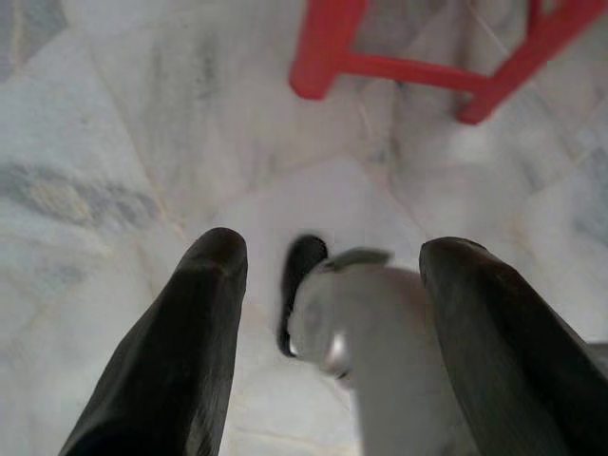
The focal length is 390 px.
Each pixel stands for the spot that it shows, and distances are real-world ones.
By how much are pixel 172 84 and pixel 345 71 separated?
0.293m

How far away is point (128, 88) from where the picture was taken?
0.625m

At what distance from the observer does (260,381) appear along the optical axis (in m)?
0.632

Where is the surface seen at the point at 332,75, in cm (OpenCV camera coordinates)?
(3.4, -20.6, 52.9)

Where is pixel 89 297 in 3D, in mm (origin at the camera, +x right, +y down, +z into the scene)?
(-359, 119, 629)

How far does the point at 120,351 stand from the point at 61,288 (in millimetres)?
687

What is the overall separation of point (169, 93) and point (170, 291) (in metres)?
0.636

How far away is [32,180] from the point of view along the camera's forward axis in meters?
0.624

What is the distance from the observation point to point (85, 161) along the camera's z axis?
625 mm

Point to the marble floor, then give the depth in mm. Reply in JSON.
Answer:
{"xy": [115, 143], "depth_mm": 626}

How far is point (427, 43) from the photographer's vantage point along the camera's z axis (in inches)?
25.06

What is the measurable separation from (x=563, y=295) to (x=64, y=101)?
89.8 cm

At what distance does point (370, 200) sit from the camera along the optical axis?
641mm

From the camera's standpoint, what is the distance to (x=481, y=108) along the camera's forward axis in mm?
585

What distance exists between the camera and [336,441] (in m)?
0.636
